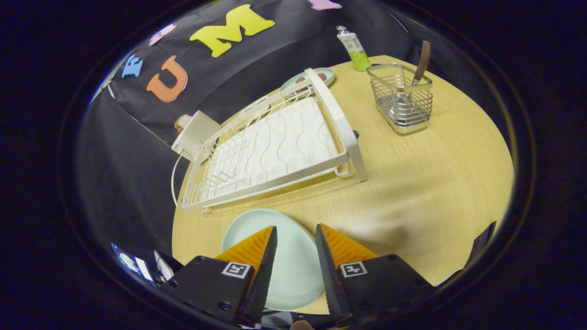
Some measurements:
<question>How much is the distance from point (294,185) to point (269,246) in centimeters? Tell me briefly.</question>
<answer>Straight-line distance, point (294,185) to point (269,246): 14.7 centimeters.</answer>
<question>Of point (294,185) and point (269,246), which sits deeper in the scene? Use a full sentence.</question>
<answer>Between point (294,185) and point (269,246), the more distant from the lens is point (294,185).</answer>
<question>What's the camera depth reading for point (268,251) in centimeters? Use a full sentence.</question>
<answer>Point (268,251) lies at roughly 9.7 centimeters from the camera.</answer>
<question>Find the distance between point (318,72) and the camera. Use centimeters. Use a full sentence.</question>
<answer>Point (318,72) lies at roughly 42.1 centimeters from the camera.</answer>
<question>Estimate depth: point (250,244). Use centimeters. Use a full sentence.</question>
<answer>Point (250,244) sits 10.3 centimeters from the camera.</answer>
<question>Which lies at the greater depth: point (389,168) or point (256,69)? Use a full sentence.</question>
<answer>Between point (389,168) and point (256,69), the more distant from the lens is point (256,69).</answer>
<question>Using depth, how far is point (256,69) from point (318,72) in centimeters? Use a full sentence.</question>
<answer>The actual distance between point (256,69) and point (318,72) is close to 31.9 centimeters.</answer>
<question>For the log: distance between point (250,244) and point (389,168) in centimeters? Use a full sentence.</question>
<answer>distance from point (250,244) to point (389,168) is roughly 20.1 centimeters</answer>
